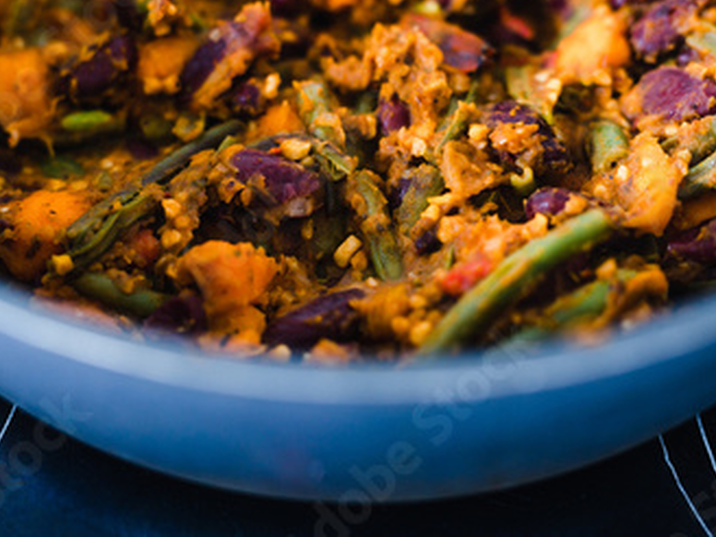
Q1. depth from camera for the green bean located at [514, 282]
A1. About 13.1 inches.

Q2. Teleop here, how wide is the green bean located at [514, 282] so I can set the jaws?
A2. About 0.3 inches.

